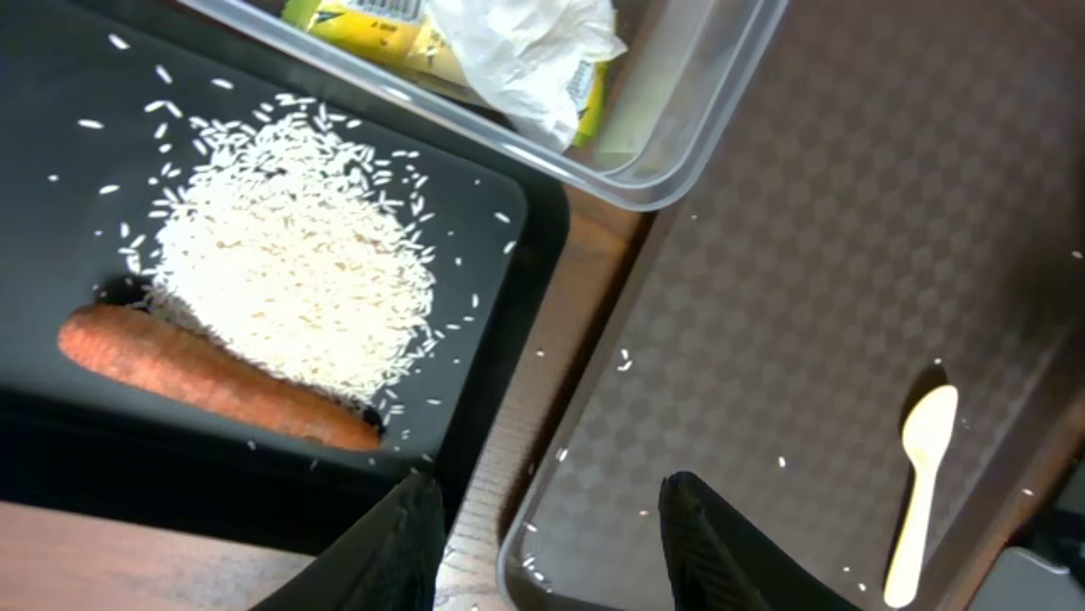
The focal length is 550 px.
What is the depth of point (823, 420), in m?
0.315
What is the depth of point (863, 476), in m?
0.331
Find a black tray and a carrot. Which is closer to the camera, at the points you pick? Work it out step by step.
Black tray: pixel (153, 467), depth ≈ 23.9 cm
Carrot: pixel (129, 347), depth ≈ 20.7 cm
Depths: 20.7 < 23.9
Answer: carrot
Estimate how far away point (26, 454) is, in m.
0.223
